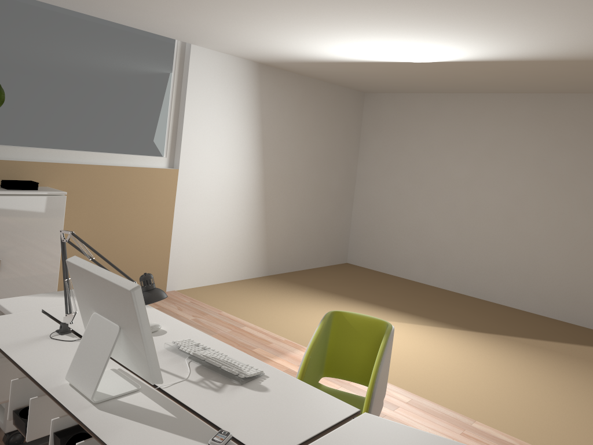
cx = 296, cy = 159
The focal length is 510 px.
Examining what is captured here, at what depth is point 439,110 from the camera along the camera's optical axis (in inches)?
276

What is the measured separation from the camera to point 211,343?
234 centimetres

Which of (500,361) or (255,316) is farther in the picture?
(255,316)

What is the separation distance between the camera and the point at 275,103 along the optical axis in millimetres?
6386

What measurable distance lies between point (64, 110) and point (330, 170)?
3857 mm

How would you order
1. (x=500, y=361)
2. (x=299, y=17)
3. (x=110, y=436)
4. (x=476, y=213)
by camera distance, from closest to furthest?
(x=110, y=436) → (x=299, y=17) → (x=500, y=361) → (x=476, y=213)

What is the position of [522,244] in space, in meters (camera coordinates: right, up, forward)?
(2.75, -1.04, 6.20)

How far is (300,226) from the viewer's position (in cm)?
696

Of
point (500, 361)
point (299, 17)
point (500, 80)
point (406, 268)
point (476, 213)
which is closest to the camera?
point (299, 17)

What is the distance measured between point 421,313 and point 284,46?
3.22 metres

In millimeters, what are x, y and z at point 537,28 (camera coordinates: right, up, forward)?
(1659, 899, 3506)

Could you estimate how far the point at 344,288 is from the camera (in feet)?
20.7

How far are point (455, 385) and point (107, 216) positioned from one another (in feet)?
11.0

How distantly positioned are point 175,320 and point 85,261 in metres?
0.85

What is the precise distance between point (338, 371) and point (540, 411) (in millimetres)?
1876

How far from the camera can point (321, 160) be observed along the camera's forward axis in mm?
7175

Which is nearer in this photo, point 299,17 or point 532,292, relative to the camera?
point 299,17

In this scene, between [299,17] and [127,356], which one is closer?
[127,356]

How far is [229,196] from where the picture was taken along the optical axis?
595 centimetres

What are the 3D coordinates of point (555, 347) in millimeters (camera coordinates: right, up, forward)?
(2503, -1814, 4922)

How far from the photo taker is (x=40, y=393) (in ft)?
6.71

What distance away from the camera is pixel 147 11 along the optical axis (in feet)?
13.6

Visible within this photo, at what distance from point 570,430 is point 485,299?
3.22 m
